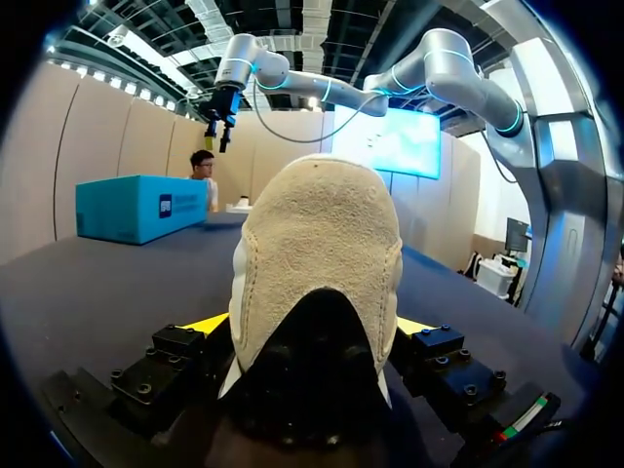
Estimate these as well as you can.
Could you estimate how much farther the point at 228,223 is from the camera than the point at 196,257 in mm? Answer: About 342 mm
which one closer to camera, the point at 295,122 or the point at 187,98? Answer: The point at 295,122
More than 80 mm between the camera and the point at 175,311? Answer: Yes
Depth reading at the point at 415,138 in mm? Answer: About 1579 mm
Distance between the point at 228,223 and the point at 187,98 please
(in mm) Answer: About 5858 mm
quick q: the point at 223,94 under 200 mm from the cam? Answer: No
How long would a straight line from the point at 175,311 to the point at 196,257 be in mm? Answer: About 161 mm
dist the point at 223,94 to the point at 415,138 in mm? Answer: About 1771 mm
